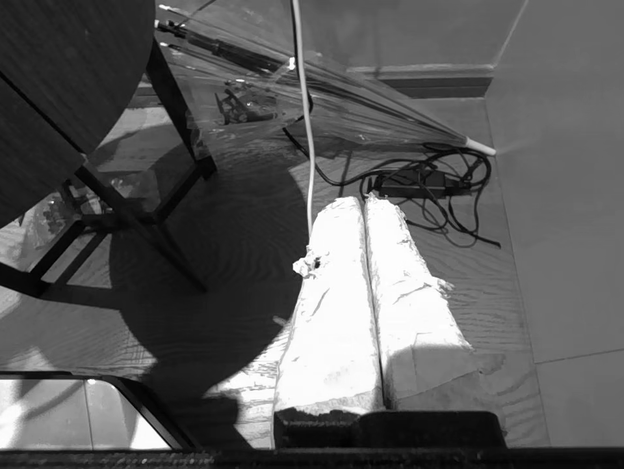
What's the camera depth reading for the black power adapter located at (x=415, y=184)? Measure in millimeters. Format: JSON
{"estimate_mm": 747}
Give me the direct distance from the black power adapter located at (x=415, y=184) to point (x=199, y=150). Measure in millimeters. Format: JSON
{"estimate_mm": 377}
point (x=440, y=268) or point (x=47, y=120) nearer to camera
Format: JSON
{"estimate": "point (x=47, y=120)"}
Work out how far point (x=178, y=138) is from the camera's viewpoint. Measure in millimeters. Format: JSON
{"estimate_mm": 805}
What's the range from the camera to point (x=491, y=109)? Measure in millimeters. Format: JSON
{"estimate_mm": 787}
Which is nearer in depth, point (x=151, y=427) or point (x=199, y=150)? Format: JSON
{"estimate": "point (x=151, y=427)"}
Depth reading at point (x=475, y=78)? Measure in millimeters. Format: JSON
{"estimate_mm": 779}
